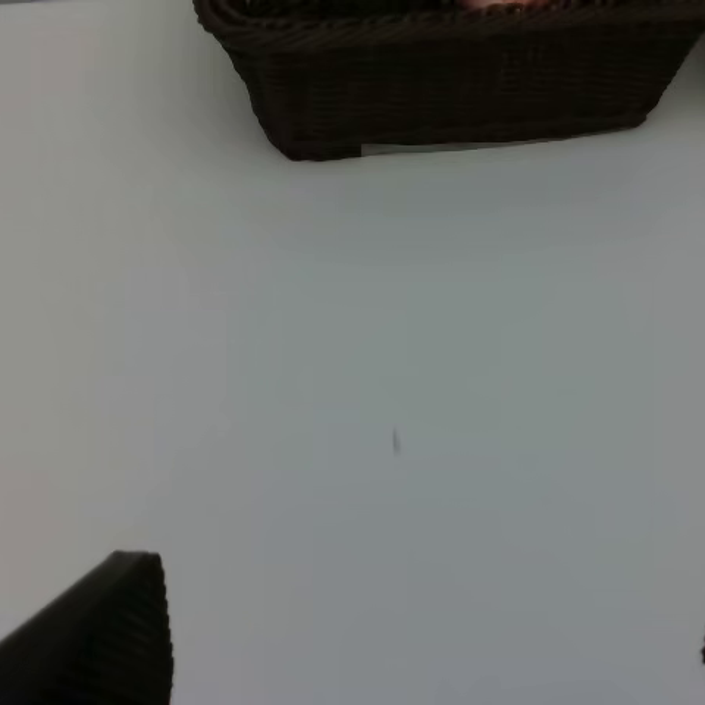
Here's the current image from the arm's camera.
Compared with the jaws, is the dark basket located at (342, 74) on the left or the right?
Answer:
left
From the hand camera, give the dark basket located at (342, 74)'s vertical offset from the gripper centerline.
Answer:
30 mm up
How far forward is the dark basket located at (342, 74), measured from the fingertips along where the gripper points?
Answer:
384 mm
